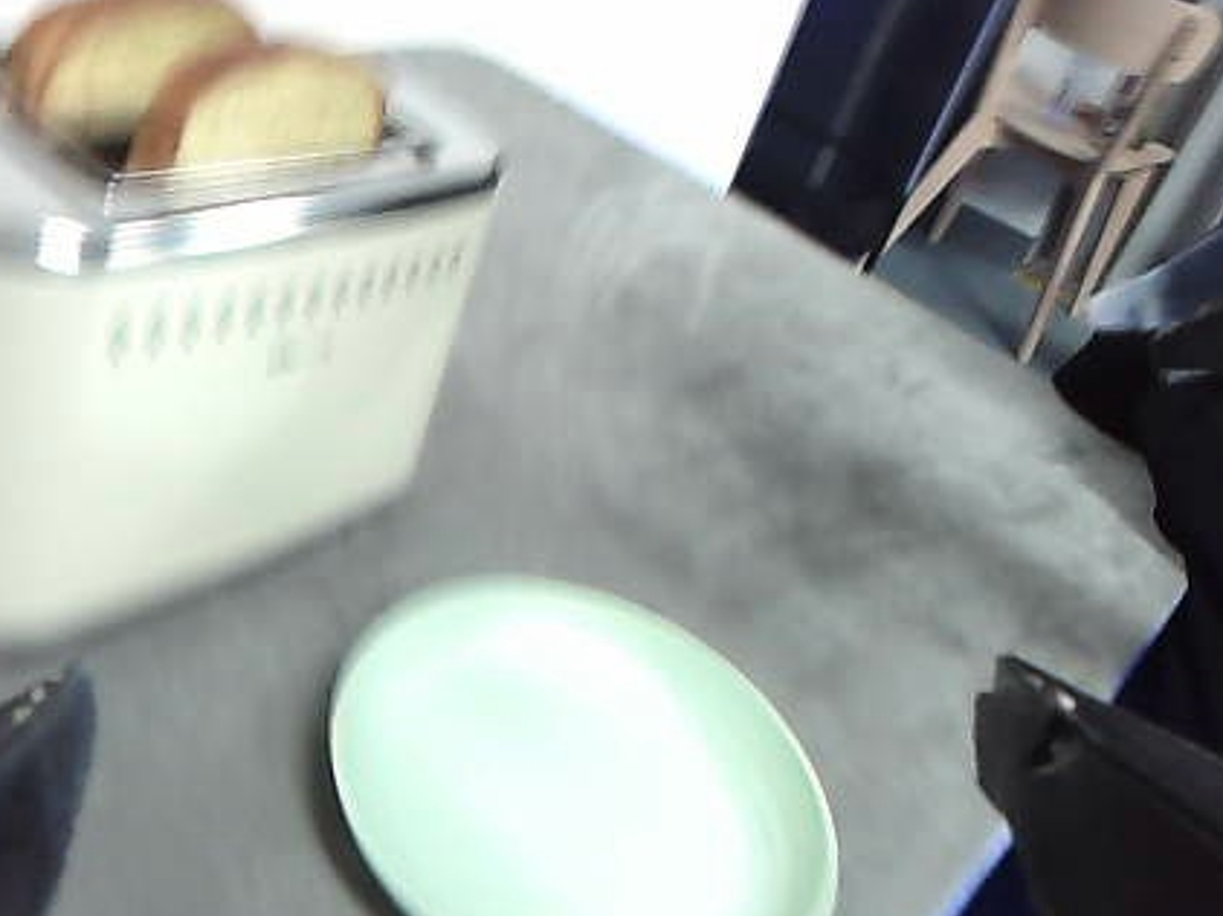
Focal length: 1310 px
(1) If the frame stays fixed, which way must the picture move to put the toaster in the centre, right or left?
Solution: Right
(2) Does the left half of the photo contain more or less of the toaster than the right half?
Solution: More
